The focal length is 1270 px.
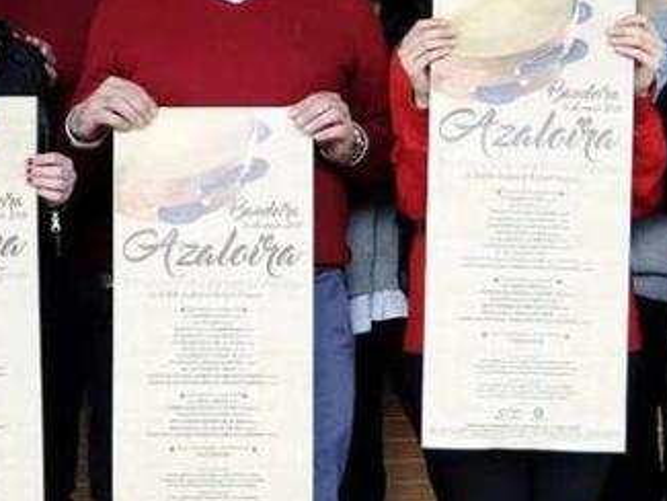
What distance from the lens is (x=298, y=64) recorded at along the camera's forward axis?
6.81 ft

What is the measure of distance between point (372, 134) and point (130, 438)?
2.11 ft

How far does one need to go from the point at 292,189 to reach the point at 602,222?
482 mm

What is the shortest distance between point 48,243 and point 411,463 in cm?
132

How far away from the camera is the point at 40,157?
6.54 ft

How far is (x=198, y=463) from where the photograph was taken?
79.2 inches

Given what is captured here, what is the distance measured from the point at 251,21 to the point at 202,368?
58 cm

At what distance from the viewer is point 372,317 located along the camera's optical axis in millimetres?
2299

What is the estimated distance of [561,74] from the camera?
6.58ft

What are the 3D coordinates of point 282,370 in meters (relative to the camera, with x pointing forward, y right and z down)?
(2.02, -0.08, 0.19)

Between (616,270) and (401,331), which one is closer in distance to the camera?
(616,270)

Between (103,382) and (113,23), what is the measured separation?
67 cm

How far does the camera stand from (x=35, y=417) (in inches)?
79.5

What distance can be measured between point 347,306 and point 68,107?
0.69m

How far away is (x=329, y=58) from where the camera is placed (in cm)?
211

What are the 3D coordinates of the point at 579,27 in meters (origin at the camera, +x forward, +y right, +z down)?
(2.01, 0.38, -0.35)

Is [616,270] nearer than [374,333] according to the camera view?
Yes

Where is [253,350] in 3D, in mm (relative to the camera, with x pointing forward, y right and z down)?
(2011, -128, 157)

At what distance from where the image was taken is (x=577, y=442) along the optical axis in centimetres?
200

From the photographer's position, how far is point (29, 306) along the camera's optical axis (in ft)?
6.58
